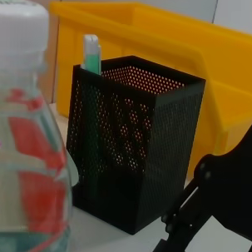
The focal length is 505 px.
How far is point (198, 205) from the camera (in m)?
0.282
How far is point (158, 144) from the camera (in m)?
0.354
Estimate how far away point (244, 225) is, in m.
0.249
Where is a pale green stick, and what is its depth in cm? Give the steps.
Position in the image: (90, 53)
Edge pixels: (91, 35), (91, 72)
Span in the image = 72 - 35 = 37 px
Physical span ≈ 2.5 cm
Distance = focal length · physical span / span in the image = 505 · 2.5 / 37 = 34.1 cm
